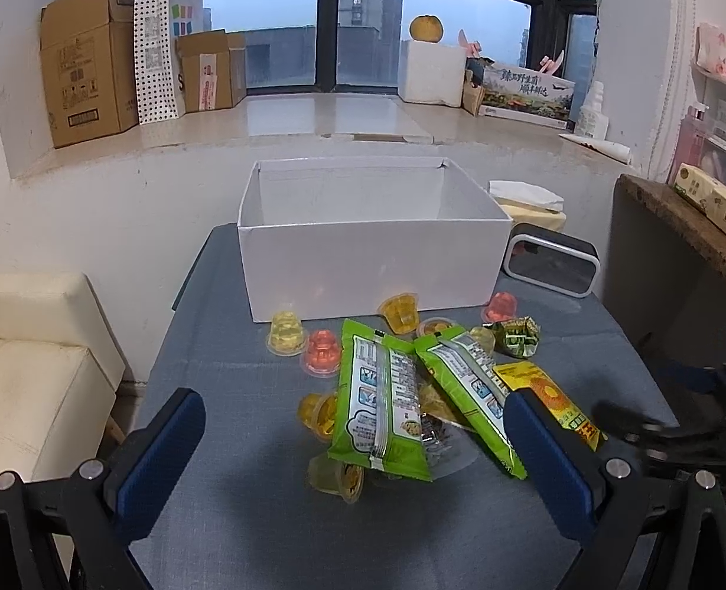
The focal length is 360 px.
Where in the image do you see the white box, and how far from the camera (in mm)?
[369, 261], 360 mm

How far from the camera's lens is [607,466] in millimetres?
66

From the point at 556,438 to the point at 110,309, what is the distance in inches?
36.31

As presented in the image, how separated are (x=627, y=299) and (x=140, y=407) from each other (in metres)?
1.187

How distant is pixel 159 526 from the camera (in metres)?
0.204

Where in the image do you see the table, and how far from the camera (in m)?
[257, 555], 0.202 m

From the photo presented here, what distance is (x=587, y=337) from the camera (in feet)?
1.280

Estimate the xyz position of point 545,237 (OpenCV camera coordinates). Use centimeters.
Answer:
(24.4, -7.5, 43.9)

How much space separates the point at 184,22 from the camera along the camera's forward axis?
25.84 inches

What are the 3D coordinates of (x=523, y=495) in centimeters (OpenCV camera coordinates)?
(13.1, 16.5, 24.4)

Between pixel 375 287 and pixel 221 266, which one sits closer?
pixel 375 287

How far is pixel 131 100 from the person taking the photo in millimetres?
641

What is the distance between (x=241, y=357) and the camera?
349 millimetres

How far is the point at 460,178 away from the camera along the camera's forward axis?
0.473m

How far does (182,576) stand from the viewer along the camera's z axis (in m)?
0.177

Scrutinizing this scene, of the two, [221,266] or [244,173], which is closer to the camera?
[221,266]

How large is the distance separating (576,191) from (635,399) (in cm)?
50.6

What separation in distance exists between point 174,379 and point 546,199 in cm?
52.8

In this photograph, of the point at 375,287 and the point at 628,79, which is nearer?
the point at 375,287
